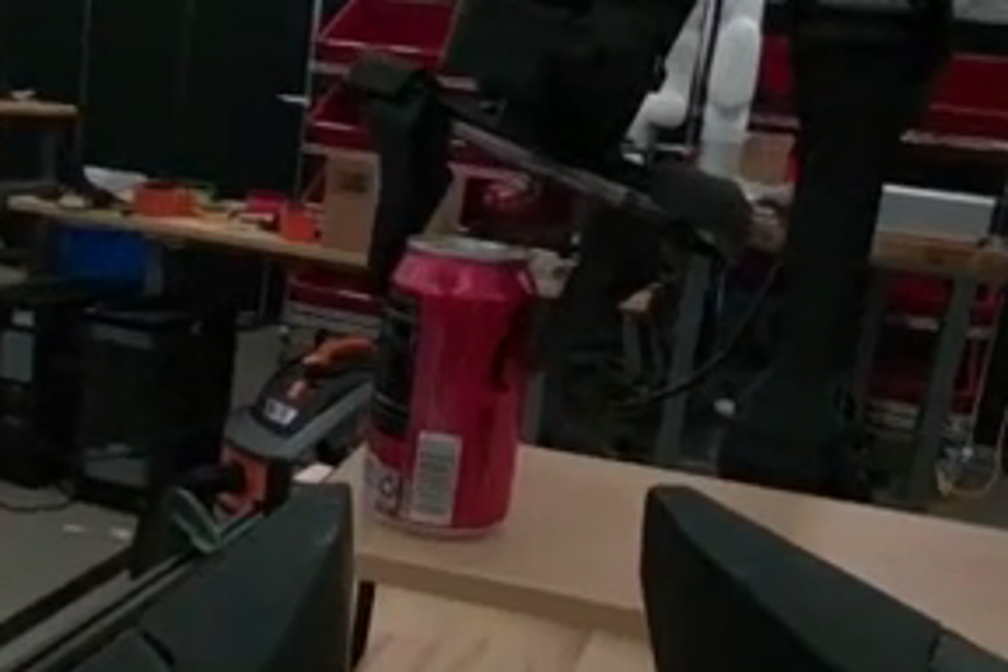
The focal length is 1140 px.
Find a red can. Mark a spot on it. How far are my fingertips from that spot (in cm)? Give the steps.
Where the fingertips would meet: at (508, 544), depth ≈ 11.0 cm
Red can: at (460, 288), depth ≈ 47.3 cm
Forward = object depth - fingertip depth = 47.3 - 11.0 = 36.3 cm
Right of the fingertips ≈ 1.4 cm
Down from the fingertips ≈ -4.3 cm
Total distance = sqrt(forward^2 + right^2 + down^2) = sqrt(36.3^2 + 1.4^2 + (-4.3)^2) = 36.6 cm
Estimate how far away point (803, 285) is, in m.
0.70
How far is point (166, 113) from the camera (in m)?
4.77
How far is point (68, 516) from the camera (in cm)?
298.5
